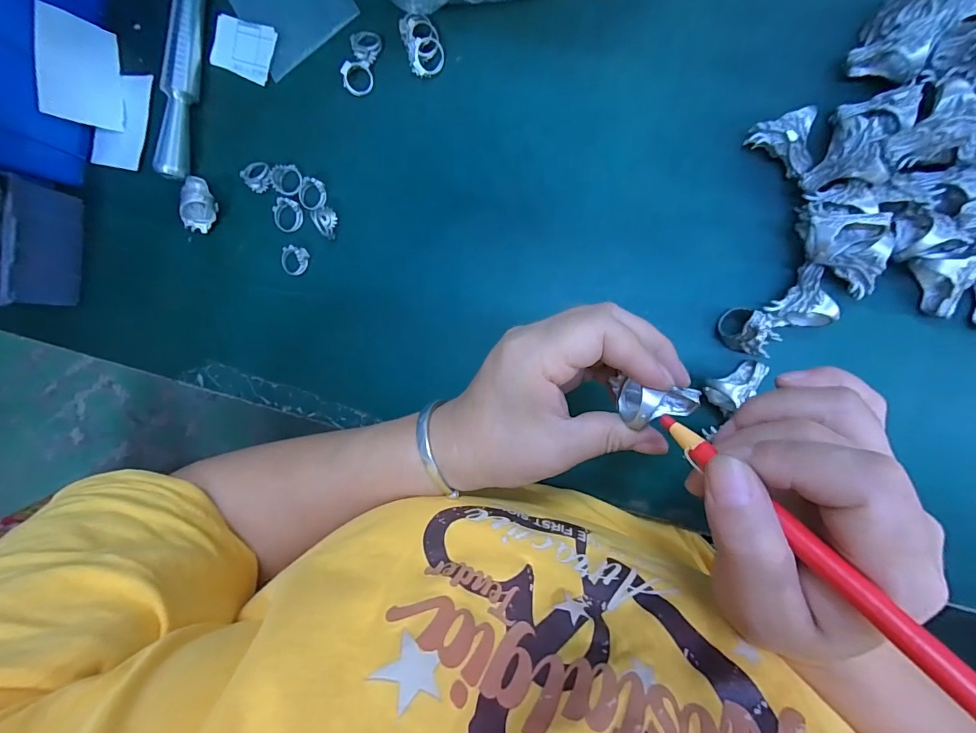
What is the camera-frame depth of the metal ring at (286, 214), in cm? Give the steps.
Edges: (287, 197), (287, 233)
Real size across the line of sight: about 2.7 cm
Size in the image = 233 - 197 = 36 px
Focal length: about 420 px
Distance from the camera = focal length * real size / size in the image = 420 * 2.7 / 36 = 31.5 cm
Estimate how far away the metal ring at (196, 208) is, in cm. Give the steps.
Edges: (198, 177), (198, 233)
Real size across the line of sight: about 4.2 cm
Size in the image = 233 - 177 = 56 px
Distance from the camera = focal length * real size / size in the image = 420 * 4.2 / 56 = 31.5 cm
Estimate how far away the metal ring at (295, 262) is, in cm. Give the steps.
Edges: (294, 245), (294, 276)
Real size across the line of sight: about 2.4 cm
Size in the image = 276 - 245 = 31 px
Distance from the camera = focal length * real size / size in the image = 420 * 2.4 / 31 = 32.5 cm
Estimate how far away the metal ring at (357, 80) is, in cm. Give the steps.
Edges: (356, 60), (356, 97)
Real size across the line of sight: about 2.6 cm
Size in the image = 97 - 60 = 37 px
Distance from the camera = focal length * real size / size in the image = 420 * 2.6 / 37 = 29.5 cm
